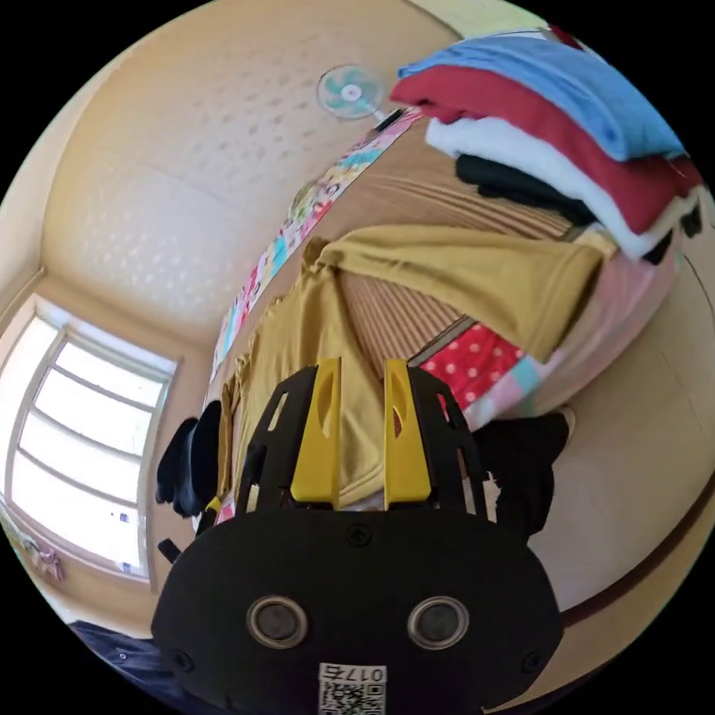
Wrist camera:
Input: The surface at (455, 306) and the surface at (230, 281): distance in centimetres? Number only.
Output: 171.2
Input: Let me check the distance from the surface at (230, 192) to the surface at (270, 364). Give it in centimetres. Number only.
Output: 131.0
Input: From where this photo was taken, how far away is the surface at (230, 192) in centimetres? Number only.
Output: 101.1
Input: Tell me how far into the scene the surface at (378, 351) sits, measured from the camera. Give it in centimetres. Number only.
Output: 25.9
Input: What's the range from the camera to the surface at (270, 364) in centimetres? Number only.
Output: 48.7
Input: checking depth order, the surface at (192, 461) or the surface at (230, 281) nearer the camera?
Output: surface at (192, 461)
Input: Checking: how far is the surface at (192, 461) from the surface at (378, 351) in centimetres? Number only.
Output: 62.5
